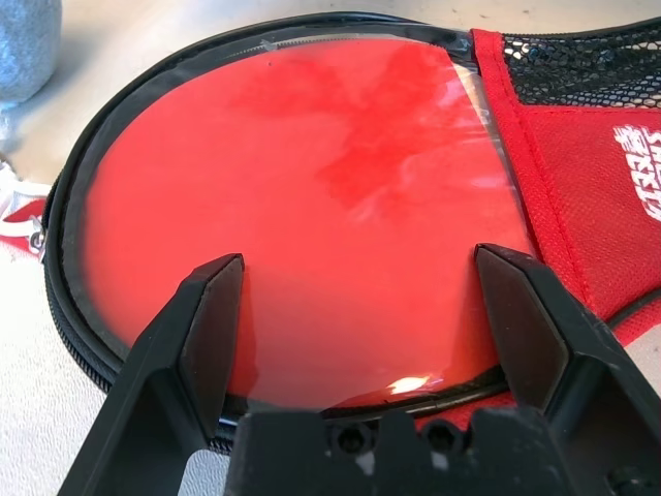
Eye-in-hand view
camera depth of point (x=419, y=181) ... 0.14 meters.
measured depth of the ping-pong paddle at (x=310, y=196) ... 0.14 meters.
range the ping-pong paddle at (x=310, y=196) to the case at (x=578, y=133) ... 0.10 meters.
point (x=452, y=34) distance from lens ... 0.18 meters.
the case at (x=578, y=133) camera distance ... 0.15 meters.
